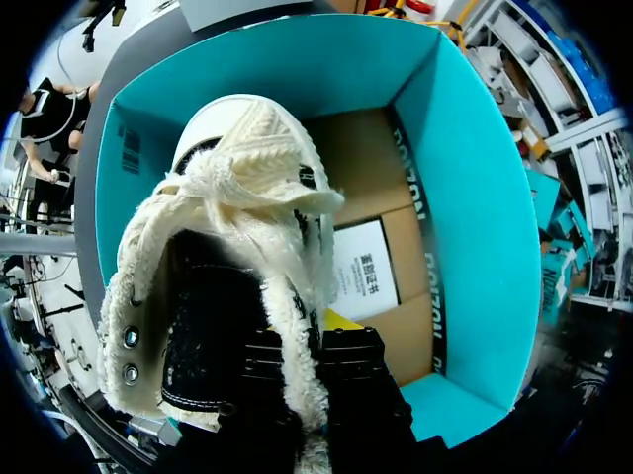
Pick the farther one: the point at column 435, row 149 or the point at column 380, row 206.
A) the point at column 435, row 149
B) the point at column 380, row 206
B) the point at column 380, row 206
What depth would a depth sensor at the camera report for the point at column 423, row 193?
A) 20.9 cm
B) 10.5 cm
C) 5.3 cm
A) 20.9 cm
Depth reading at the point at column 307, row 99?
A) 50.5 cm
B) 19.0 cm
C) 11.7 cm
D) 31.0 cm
B) 19.0 cm
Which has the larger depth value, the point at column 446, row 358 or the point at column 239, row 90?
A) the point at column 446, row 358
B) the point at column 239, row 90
A) the point at column 446, row 358
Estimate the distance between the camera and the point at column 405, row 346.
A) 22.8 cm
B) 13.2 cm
A) 22.8 cm
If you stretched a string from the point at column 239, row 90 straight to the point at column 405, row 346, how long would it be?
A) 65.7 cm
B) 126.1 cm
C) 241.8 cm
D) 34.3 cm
D) 34.3 cm
